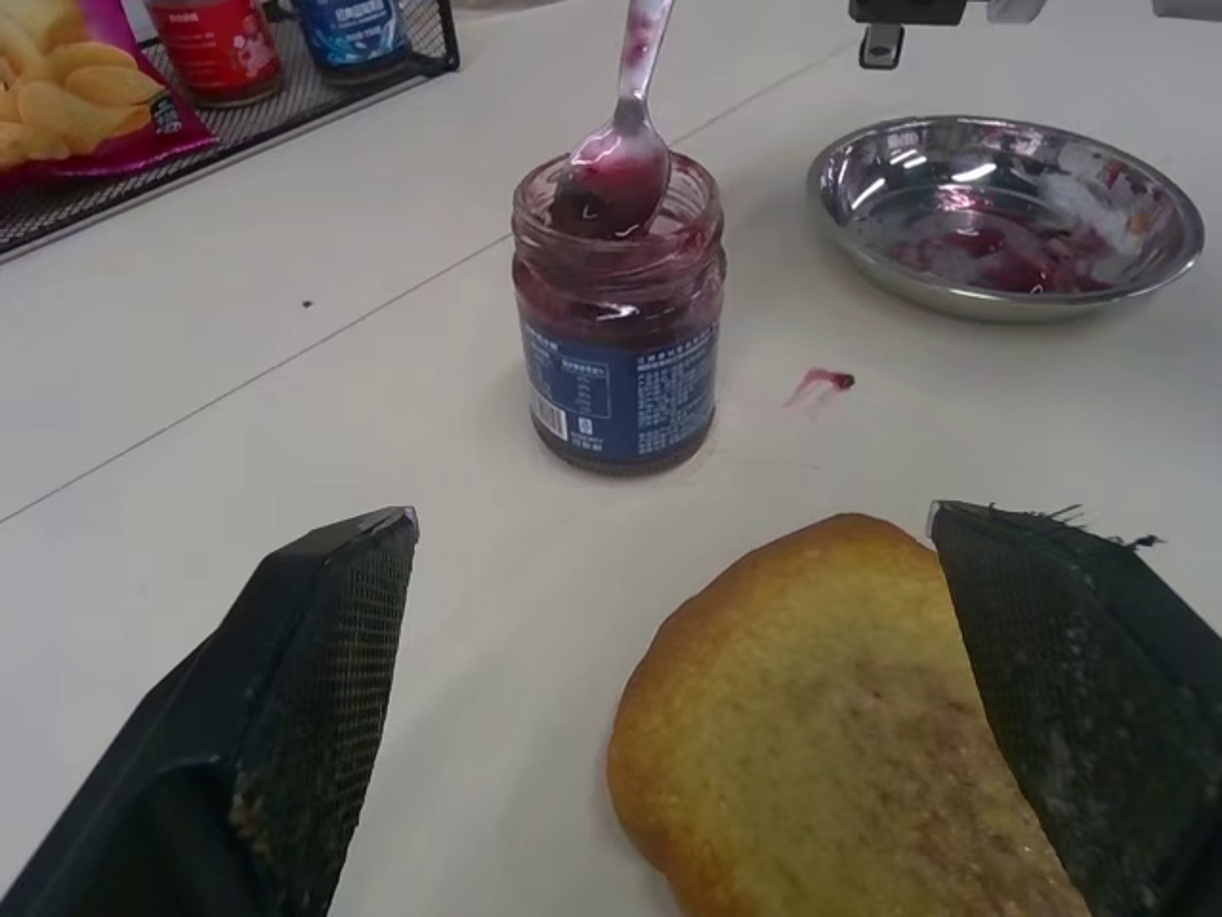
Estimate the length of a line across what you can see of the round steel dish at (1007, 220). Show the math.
Physical span ~ 13.6 cm
Opposite edges: (811, 200), (1204, 241)
Span in the image = sqrt((1204 - 811)**2 + (241 - 200)**2) = 395 px
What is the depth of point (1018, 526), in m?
0.082
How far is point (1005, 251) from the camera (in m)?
0.300
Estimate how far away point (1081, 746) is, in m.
0.071
